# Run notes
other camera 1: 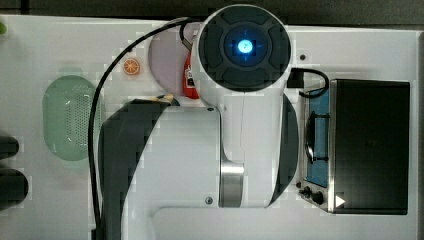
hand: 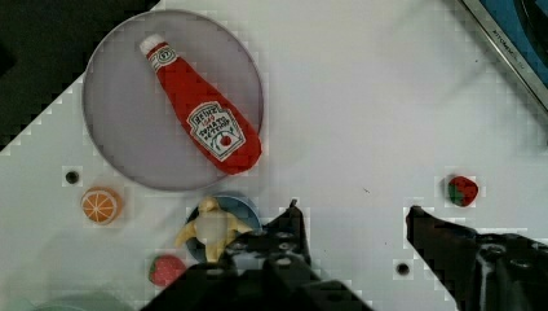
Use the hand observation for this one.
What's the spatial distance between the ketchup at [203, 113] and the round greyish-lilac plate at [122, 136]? 14.1 centimetres.
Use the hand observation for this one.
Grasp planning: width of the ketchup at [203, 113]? 5.6 centimetres.
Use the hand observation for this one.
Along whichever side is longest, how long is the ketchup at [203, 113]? 19.6 centimetres.
